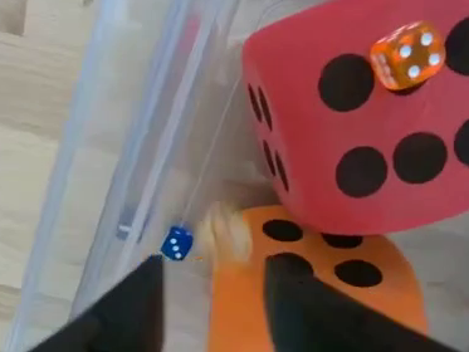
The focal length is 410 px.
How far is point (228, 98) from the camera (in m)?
0.206
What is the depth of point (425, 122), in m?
0.122
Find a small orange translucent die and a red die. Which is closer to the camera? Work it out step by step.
Small orange translucent die: pixel (406, 54), depth ≈ 10.5 cm
Red die: pixel (387, 160), depth ≈ 12.7 cm
Compare the depths: 10.5 < 12.7
Closer to the camera: small orange translucent die
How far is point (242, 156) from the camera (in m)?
0.215
